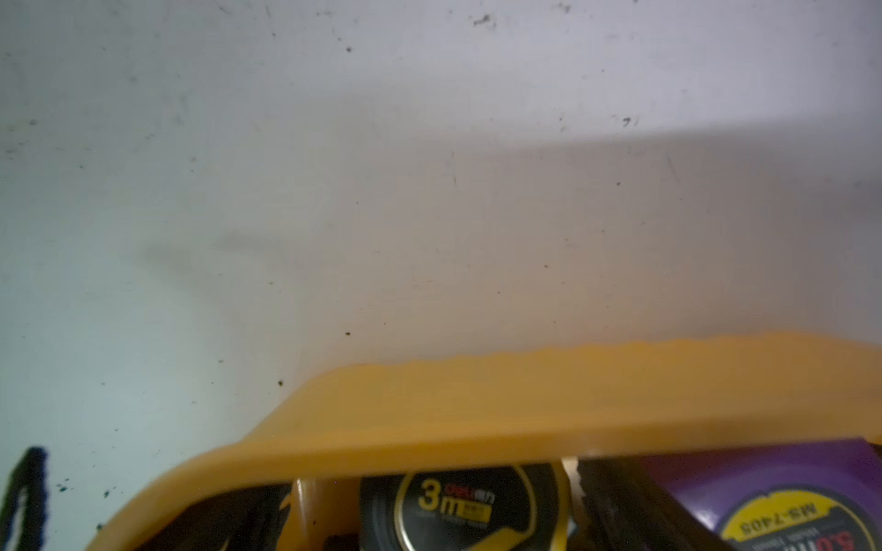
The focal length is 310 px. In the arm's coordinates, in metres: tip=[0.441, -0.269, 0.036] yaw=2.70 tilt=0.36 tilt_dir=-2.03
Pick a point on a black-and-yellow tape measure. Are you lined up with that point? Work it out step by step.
Black-and-yellow tape measure: pixel (497, 508)
Where the gripper would land: (436, 446)
Offset right in the image ≈ 0.016 m
Offset up in the image ≈ -0.009 m
Image right, in the arm's axes = (cos(yaw), sin(yaw)) = (cos(2.70), sin(2.70)) = (-0.904, 0.427)
Image up, in the arm's axes = (-sin(yaw), cos(yaw)) = (-0.427, -0.904)
Move = offset right × image right + offset up × image up = 0.016 × (-0.904, 0.427) + (-0.009) × (-0.427, -0.904) = (-0.011, 0.015) m
Target = tip + move = (0.441, -0.269) + (-0.011, 0.015) = (0.430, -0.254) m
Distance to move = √((-0.011)² + 0.015²) = 0.019 m
Lined up (within 0.02 m)? 0.019 < 0.02, so yes
